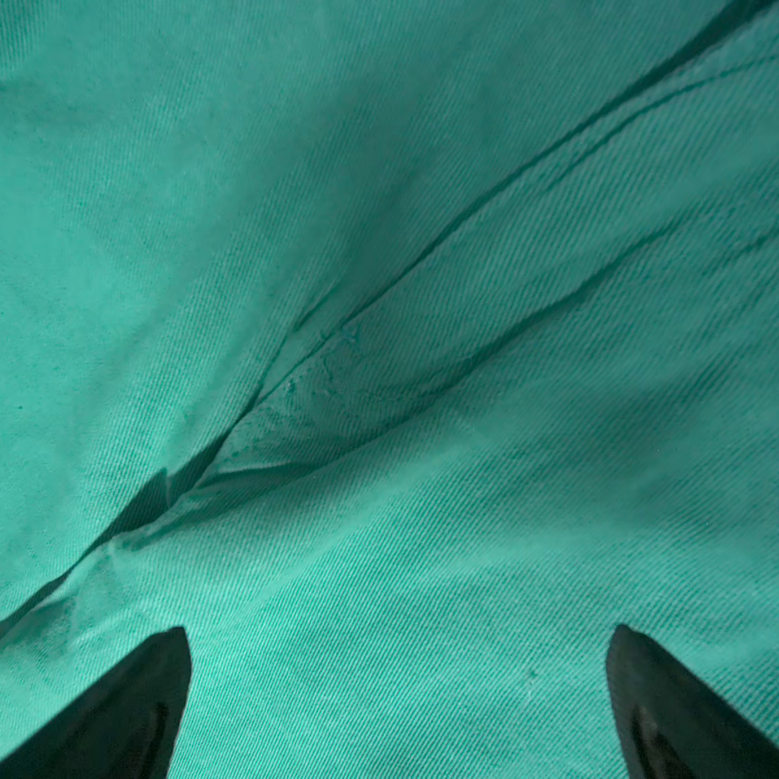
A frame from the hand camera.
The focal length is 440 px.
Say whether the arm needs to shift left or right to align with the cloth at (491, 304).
right

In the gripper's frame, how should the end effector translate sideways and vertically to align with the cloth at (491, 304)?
right: 0.027 m, up: 0.055 m

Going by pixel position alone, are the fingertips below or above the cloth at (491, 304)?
below

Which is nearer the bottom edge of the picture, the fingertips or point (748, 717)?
point (748, 717)

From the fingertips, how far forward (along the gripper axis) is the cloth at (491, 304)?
about 0.060 m

